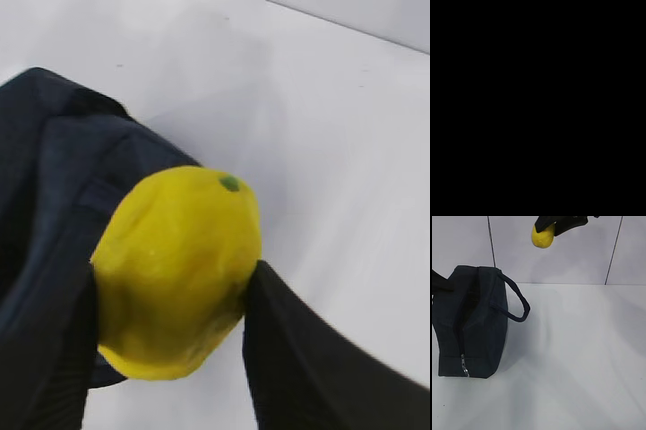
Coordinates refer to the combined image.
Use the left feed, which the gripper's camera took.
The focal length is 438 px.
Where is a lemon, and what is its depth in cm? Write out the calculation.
Pixel: (180, 269)
Opposite edges: (137, 379), (204, 168)
Size in pixels = √((204 − 137)² + (379 − 168)²) = 221 px
Real size ≈ 6.0 cm
Depth = focal length × real size / size in pixels = 438 × 6.0 / 221 = 11.9 cm
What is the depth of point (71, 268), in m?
0.287
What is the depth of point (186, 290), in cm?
11.0
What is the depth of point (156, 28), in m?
0.488
